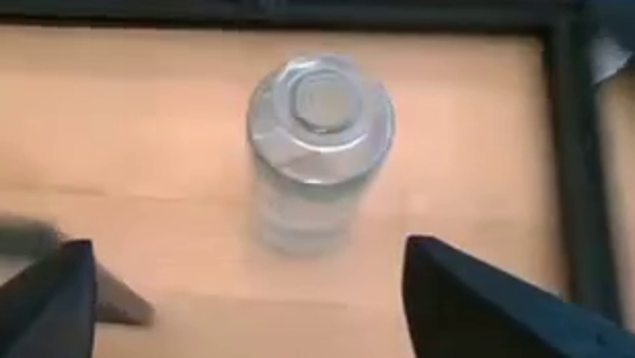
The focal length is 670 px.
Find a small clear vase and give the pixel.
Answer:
[317,138]

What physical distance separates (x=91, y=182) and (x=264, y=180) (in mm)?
121

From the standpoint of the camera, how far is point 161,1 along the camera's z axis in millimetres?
369

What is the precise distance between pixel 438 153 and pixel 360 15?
0.281ft

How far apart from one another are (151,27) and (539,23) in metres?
0.21

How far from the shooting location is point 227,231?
34.1 cm

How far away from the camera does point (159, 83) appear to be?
1.191 ft

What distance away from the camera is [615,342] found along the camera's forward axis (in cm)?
7.4

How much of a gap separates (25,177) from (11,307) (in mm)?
293

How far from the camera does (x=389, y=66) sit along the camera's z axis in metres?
0.38

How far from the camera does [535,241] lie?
352mm

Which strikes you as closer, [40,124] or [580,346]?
[580,346]

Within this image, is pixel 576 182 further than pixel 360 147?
Yes

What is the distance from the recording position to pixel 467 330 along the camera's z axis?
88 mm

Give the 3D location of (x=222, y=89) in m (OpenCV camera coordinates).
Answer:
(-0.053, -0.049, 0.365)

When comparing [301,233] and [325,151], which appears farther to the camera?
[301,233]

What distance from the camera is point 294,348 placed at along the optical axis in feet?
1.07

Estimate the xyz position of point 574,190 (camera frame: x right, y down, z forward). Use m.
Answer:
(0.121, 0.005, 0.352)
